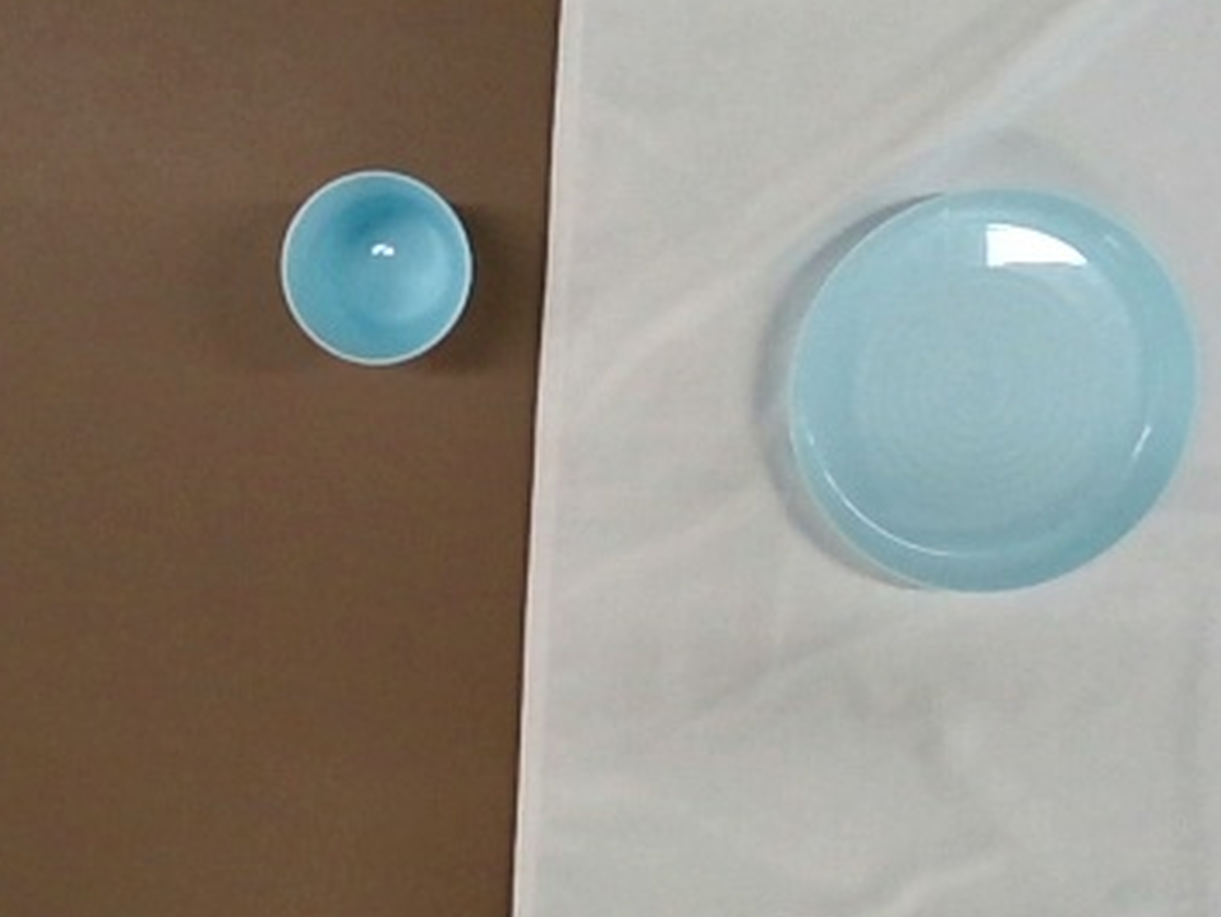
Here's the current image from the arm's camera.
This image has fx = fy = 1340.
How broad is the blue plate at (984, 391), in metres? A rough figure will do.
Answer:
It's about 0.19 m across.
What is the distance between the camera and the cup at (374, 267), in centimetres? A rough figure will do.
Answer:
It's 61 cm away.
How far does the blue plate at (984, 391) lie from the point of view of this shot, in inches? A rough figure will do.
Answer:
It's 24 in away.
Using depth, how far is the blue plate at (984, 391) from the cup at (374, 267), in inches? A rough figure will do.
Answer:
Roughly 11 in.
